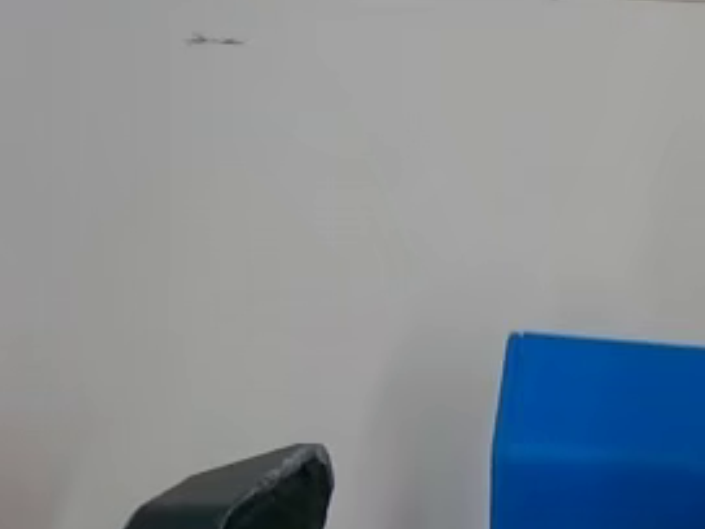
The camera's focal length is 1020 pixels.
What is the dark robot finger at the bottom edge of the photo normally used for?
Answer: Grasping objects
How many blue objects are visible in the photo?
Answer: One
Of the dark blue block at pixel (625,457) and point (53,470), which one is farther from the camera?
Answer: point (53,470)
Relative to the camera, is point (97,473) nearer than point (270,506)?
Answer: nope
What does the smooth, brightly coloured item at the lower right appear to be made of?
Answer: Apparently plastic
